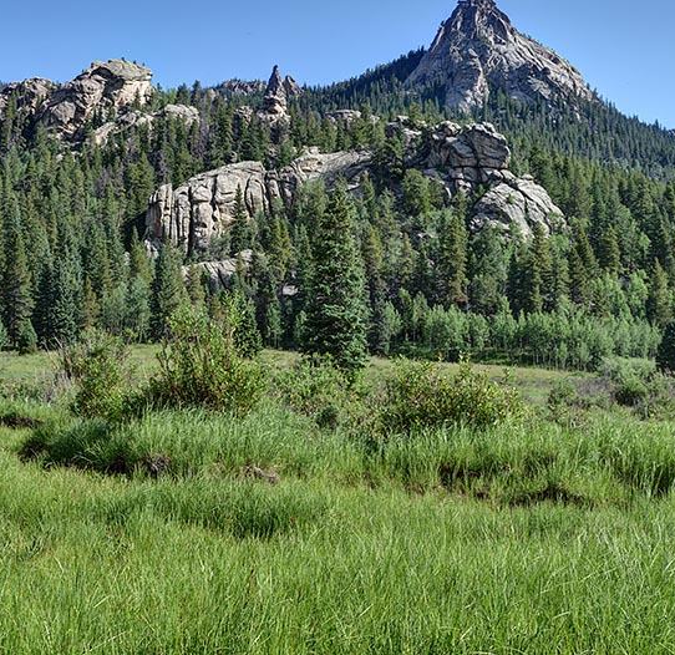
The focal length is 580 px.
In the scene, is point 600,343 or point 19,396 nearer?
point 19,396

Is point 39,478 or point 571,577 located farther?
point 39,478

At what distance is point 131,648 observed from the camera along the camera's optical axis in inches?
64.3

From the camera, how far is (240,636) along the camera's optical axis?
1.67 metres

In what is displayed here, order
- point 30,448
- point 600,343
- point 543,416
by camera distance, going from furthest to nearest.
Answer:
point 600,343 → point 543,416 → point 30,448

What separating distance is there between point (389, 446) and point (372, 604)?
344 centimetres

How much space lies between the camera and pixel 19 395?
50.1ft

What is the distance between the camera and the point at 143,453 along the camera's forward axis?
514cm

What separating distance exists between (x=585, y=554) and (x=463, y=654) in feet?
3.51

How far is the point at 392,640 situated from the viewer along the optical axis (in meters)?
1.74

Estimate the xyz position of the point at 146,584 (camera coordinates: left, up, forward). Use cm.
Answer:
(72, -97, 208)

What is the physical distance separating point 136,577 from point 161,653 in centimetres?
64

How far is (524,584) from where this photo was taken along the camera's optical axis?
2123 millimetres

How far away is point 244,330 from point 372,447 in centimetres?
388

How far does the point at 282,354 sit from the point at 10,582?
249 feet

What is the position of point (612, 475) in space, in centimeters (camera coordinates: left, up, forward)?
(-205, -113, 435)

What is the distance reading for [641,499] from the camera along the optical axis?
379 cm

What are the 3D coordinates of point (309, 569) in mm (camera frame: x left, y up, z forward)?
(117, -1002, 2302)

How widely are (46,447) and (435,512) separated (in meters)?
4.83

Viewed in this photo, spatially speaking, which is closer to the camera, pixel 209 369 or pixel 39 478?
pixel 39 478

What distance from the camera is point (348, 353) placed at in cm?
3923

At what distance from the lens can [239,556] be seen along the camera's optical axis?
2.53 meters

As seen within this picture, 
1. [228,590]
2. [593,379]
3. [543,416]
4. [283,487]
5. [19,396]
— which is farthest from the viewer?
[593,379]
